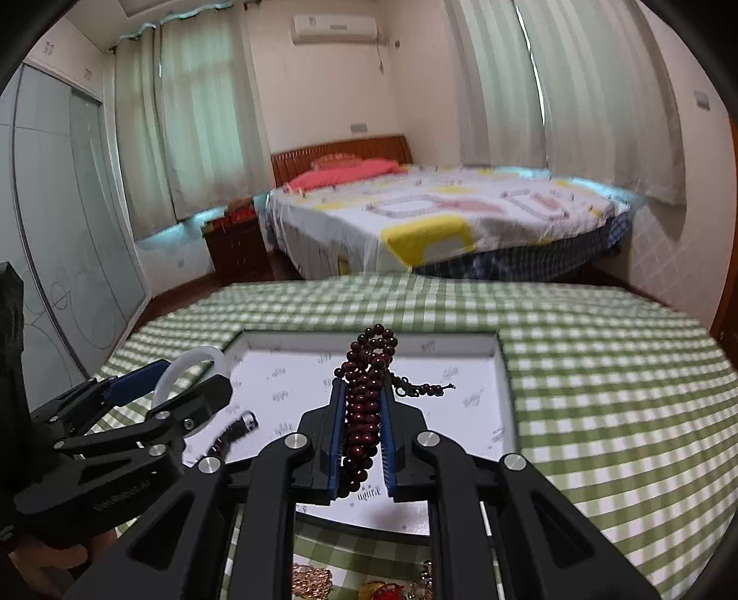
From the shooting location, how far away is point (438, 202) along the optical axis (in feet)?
2.465

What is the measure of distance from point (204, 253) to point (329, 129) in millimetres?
1645

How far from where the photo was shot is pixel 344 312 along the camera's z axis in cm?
43.2

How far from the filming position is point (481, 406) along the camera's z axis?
0.239 metres

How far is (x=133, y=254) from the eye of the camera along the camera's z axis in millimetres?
1896

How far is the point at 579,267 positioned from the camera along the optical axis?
0.860 metres

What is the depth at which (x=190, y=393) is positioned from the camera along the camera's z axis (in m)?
0.117

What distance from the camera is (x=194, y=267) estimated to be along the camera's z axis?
224.9 centimetres

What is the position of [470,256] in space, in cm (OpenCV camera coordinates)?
(25.2, -13.7, 60.0)

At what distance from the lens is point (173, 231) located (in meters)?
2.029

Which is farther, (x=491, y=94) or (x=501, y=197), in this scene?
(x=491, y=94)

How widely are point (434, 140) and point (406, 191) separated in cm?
169.7

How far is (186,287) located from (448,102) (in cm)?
283.2

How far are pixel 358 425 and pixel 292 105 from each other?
9.216 ft

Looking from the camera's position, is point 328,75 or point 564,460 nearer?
point 564,460

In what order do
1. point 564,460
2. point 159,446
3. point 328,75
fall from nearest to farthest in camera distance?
point 159,446 → point 564,460 → point 328,75

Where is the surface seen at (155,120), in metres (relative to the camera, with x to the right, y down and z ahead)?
(-1.700, -1.634, 1.437)
